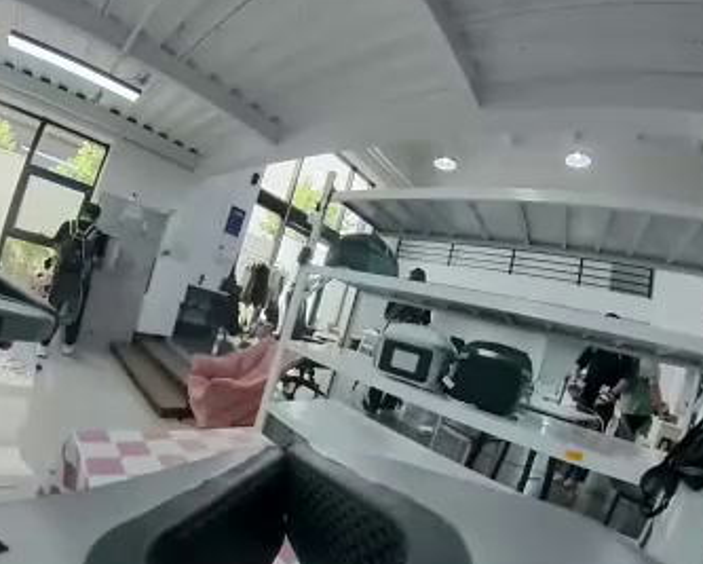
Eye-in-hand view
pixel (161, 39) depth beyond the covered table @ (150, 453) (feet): 3.8
